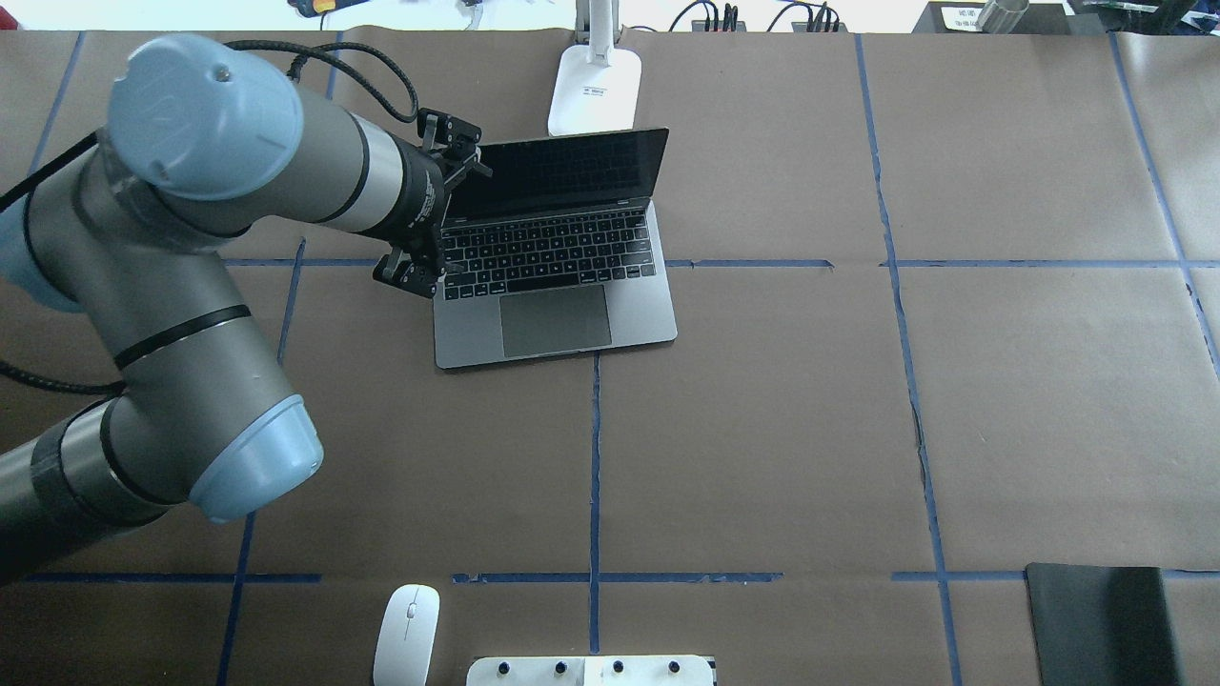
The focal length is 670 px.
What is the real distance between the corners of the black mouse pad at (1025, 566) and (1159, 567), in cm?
15.0
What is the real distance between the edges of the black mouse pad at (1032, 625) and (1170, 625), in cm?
14.6
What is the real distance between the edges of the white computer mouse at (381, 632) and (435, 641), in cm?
5.8
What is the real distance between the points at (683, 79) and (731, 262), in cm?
31.6
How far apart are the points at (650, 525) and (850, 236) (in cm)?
47.8
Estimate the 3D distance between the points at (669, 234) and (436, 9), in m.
0.668
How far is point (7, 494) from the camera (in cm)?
40.3
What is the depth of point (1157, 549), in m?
0.774
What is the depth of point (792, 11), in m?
1.185
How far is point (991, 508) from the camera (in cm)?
79.0
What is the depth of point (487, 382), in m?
0.839
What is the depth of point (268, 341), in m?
0.393
